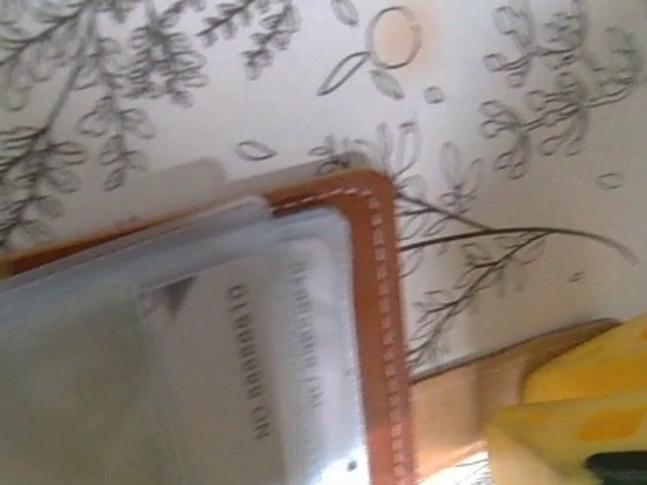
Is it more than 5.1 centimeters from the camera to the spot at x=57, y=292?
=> Yes
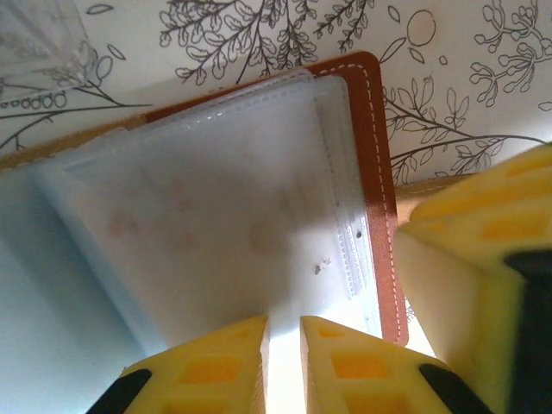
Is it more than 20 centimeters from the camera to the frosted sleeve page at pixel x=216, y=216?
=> No
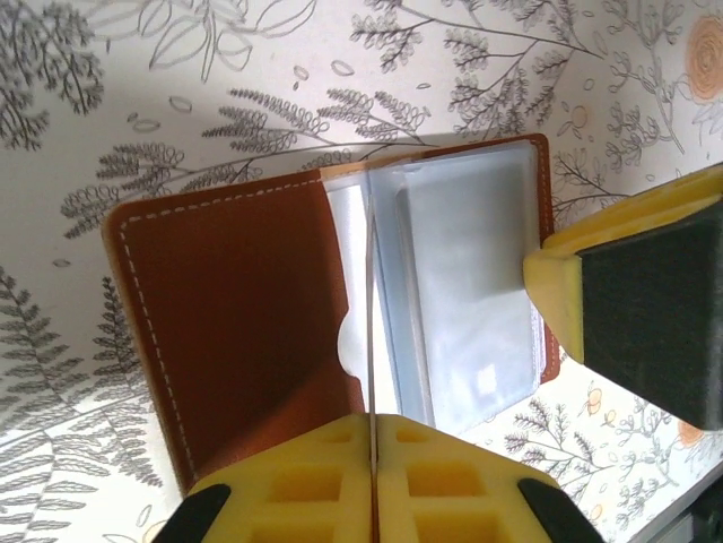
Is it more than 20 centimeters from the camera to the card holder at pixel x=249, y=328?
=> No
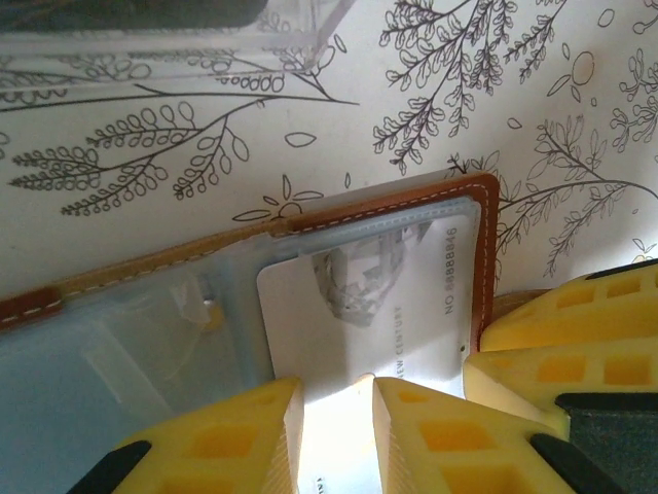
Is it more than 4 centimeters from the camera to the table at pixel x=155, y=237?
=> Yes
